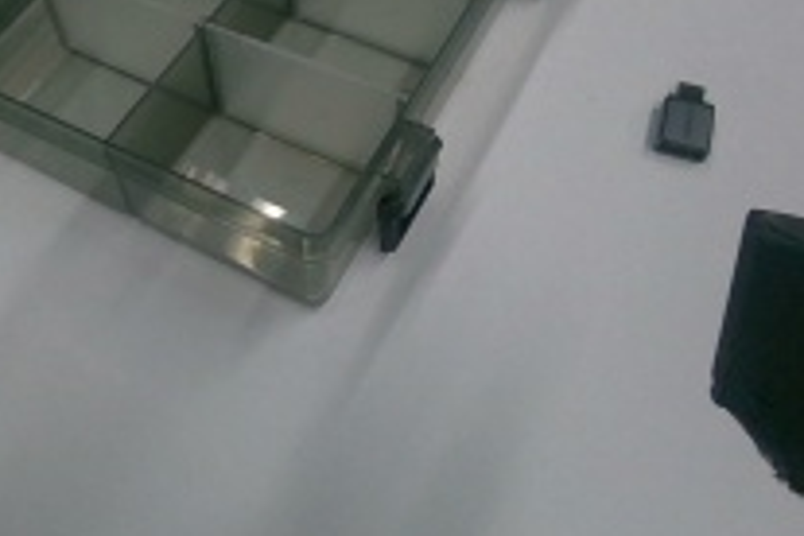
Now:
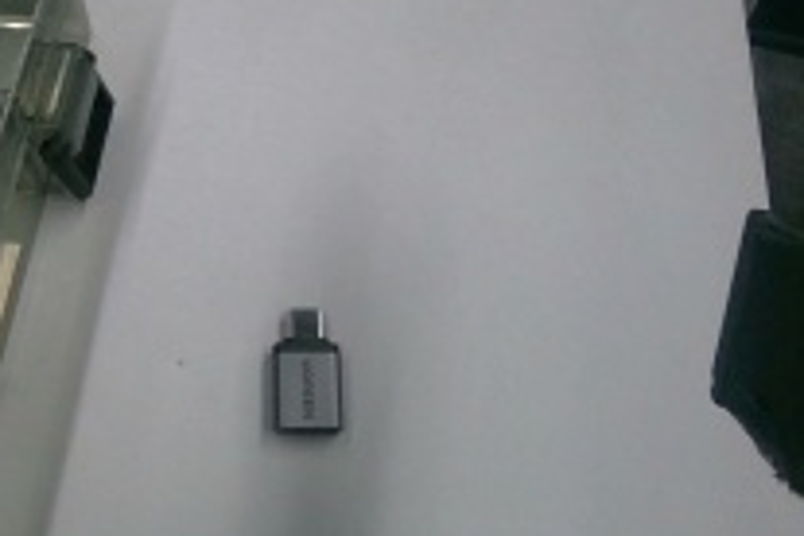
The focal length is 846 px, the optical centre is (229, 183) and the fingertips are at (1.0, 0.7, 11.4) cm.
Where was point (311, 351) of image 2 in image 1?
[695, 105]
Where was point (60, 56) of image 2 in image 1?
out of view
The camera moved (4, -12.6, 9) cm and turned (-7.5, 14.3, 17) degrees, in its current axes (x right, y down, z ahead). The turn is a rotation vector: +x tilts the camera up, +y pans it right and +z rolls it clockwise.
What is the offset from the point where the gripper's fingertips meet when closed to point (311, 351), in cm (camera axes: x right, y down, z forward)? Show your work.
Match in image 1: (695, 105)
Lens distortion: small
With the camera's turn undone = (695, 105) rotated by (7.5, -14.3, -17) degrees = (406, -91)
Parallax in y = -91 − 351 = -442 px
Pixels from centre = -91 − 183 = -274 px
Depth = (focal length × move down − pixels from centre × move ahead) / parallax = (846 × (-12.6) − (-274) × 9) / (-442) = (-10659.6 − (-2466)) / (-442) = -8193.6 / (-442) = 18.5 cm
Right of the camera = (x − centre x) × depth / focal length = (311 − 229) × 18.5 / 846 = 1.8 cm
Down from the camera = (y − centre y) × depth / focal length = (351 − 183) × 18.5 / 846 = 3.7 cm
Offset = (right, down, depth) − fingertips = (1.8, 3.7, 18.5) − (1.0, 0.7, 11.4) = (0.8, 3.0, 7.1) cm
If I closed now, would that point be between the fingertips? no
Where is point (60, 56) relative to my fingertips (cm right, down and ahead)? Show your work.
Match in image 1: out of view, so can't triangulate
Estimated depth ≈ 18.3 cm
Right of the camera = (x − centre x) × depth / focal length = (60 − 229) × 18.3 / 846 = -3.7 cm
Down from the camera = (y − centre y) × depth / focal length = (56 − 183) × 18.3 / 846 = -2.7 cm
Offset = (right, down, depth) − fingertips = (-3.7, -2.7, 18.3) − (1.0, 0.7, 11.4) = (-4.7, -3.4, 6.9) cm
If I closed now, would that point be between the fingertips? no
